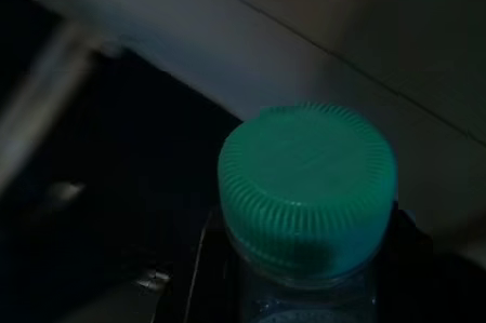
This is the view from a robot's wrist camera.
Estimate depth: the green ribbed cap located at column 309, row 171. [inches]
2.6in
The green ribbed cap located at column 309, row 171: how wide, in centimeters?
2.7cm
